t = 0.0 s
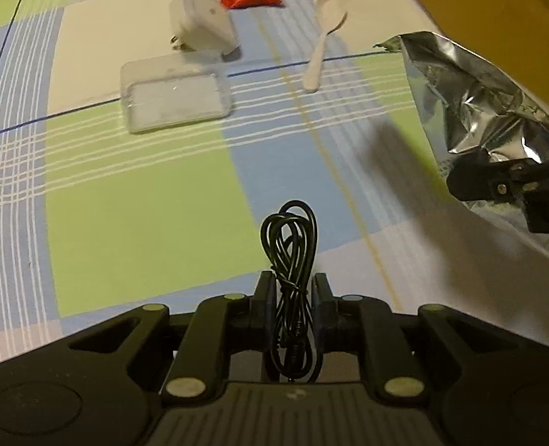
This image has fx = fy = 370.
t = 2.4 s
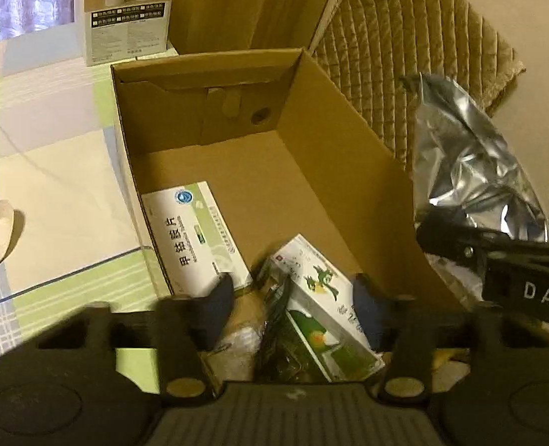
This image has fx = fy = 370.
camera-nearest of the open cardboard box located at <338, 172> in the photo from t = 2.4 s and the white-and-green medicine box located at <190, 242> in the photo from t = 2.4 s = the white-and-green medicine box
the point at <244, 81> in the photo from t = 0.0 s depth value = 31 cm
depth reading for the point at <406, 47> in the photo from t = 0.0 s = 16 cm
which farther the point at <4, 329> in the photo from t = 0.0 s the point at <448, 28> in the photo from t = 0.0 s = the point at <448, 28> in the photo from t = 0.0 s
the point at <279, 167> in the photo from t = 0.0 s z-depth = 28 cm
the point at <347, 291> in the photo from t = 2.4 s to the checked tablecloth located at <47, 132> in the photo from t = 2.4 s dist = 39 cm
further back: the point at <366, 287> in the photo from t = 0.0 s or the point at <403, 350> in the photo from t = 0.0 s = the point at <366, 287> in the photo from t = 0.0 s
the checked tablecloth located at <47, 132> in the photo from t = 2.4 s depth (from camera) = 39 cm
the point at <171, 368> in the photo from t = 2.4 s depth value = 7 cm
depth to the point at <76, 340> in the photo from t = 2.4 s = 8 cm
